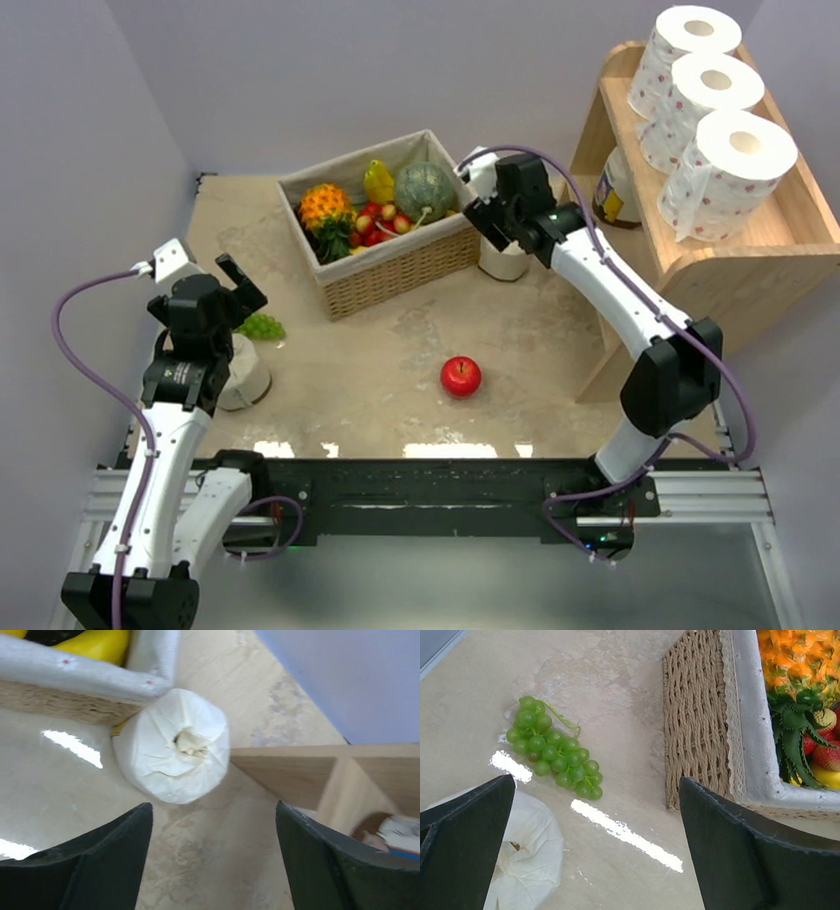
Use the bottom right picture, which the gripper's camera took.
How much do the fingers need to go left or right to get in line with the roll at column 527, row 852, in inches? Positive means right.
-2.2
